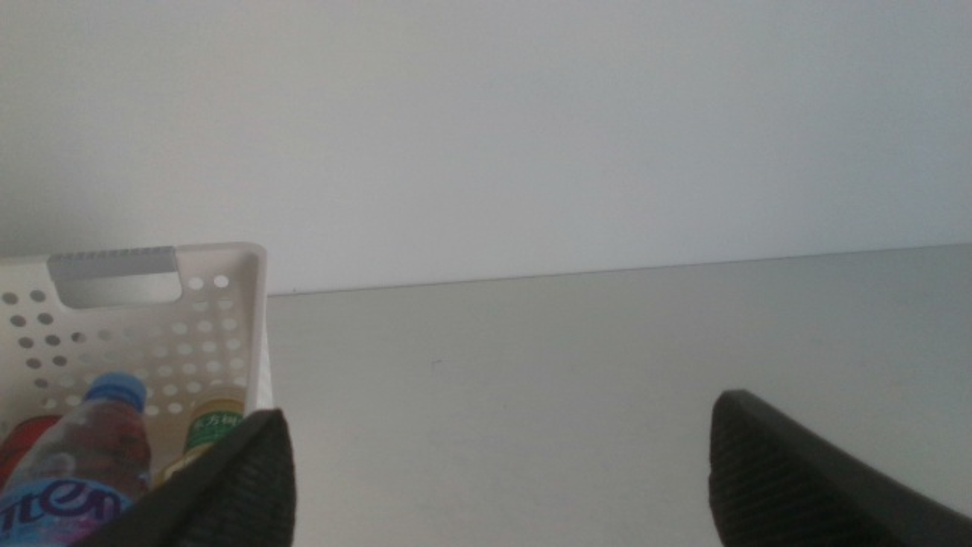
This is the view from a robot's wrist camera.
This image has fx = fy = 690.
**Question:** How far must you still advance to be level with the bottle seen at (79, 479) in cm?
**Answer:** Roughly 17.3 centimetres.

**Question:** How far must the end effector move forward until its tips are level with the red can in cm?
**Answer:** Roughly 26.3 centimetres.

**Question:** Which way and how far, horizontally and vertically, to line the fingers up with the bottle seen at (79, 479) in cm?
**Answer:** Left 19.8 centimetres and down 13.8 centimetres.

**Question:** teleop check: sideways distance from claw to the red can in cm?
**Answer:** Left 29.4 centimetres.

